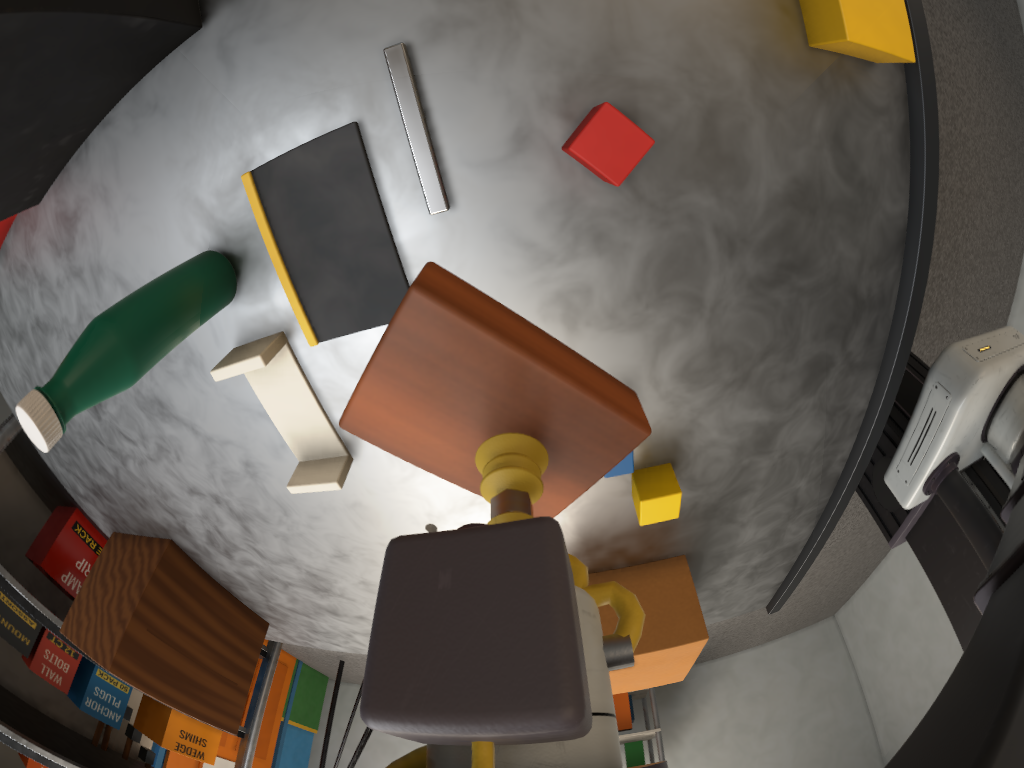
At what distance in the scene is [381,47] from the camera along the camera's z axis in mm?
195

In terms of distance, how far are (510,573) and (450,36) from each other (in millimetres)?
298

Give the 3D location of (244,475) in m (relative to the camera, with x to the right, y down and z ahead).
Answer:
(-0.347, 0.119, 0.429)

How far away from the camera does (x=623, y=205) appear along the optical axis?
10.34 inches

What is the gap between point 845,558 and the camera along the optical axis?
2.384 m

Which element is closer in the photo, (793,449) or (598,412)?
(598,412)

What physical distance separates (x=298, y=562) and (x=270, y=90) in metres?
0.637

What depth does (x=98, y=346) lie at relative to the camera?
0.149 metres

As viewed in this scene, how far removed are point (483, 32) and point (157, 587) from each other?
96.1 centimetres

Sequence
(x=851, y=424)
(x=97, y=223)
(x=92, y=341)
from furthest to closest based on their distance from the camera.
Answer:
(x=851, y=424) > (x=97, y=223) > (x=92, y=341)

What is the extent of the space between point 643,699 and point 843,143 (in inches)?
185.41

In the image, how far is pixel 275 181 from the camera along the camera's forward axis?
0.787ft

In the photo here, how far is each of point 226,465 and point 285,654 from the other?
199.14 inches

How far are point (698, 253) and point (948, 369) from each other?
47.8cm

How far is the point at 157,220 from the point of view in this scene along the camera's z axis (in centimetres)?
24.8

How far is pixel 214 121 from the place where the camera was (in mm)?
209

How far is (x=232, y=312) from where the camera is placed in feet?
1.002

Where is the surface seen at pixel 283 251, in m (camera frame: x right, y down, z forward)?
(-0.182, -0.106, 0.272)

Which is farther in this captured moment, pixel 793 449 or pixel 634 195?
pixel 793 449

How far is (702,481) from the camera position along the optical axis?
0.425m

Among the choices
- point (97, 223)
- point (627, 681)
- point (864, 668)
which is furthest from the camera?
point (864, 668)

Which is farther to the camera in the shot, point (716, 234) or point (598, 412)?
point (716, 234)

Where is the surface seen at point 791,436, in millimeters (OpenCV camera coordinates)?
(329, 62, 390)
